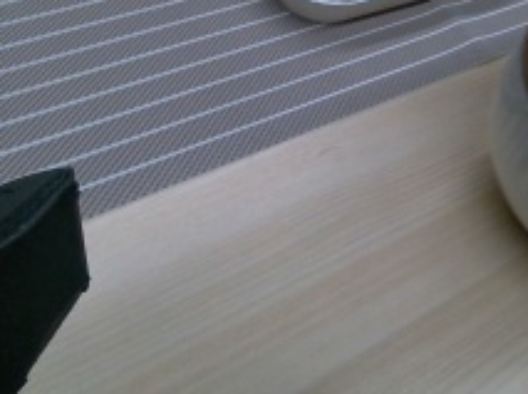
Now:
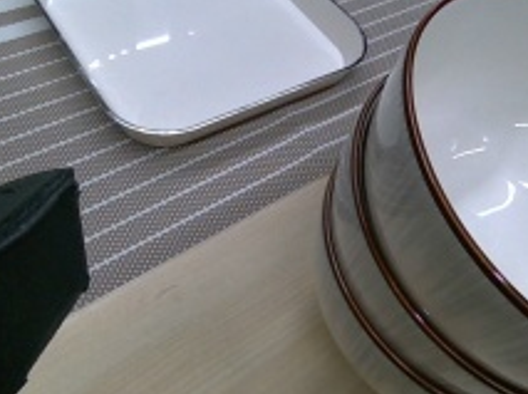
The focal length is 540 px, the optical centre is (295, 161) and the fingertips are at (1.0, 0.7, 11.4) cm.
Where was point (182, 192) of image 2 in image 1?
[341, 64]
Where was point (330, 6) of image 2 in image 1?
out of view
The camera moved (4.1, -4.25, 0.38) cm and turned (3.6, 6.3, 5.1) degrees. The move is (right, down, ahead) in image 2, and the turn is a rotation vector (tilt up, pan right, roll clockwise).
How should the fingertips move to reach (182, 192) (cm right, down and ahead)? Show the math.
Same point in image 1: (341, 64)
Lens distortion: small
Corrected for the turn = (341, 64) rotated by (-3.6, -6.3, -5.1) degrees = (274, 98)
Shift in y = 98 - 192 = -94 px
Pixels from centre = 98 - 161 = -63 px
Depth = (focal length * move down - pixels from centre * move ahead) / shift = (540 * (-4.25) - (-63) * 0.38) / (-94) = (-2295 - (-23.94)) / (-94) = -2271.06 / (-94) = 24.2 cm
Right of the camera = (x - centre x) * depth / focal length = (182 - 295) * 24.2 / 540 = -5.1 cm
Down from the camera = (y - centre y) * depth / focal length = (192 - 161) * 24.2 / 540 = 1.4 cm
Offset = (right, down, depth) - fingertips = (-5.1, 1.4, 24.2) - (1.0, 0.7, 11.4) = (-6.1, 0.7, 12.8) cm
If I closed now, would that point be between the fingertips? no
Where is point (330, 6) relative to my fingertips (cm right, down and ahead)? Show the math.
Same point in image 1: out of view, so can't triangulate
Depth ~ 32.0 cm
Right of the camera = (x - centre x) * depth / focal length = (330 - 295) * 32.0 / 540 = 2.1 cm
Down from the camera = (y - centre y) * depth / focal length = (6 - 161) * 32.0 / 540 = -9.2 cm
Offset = (right, down, depth) - fingertips = (2.1, -9.2, 32.0) - (1.0, 0.7, 11.4) = (1.1, -9.9, 20.6) cm
If I closed now, would that point be between the fingertips? no
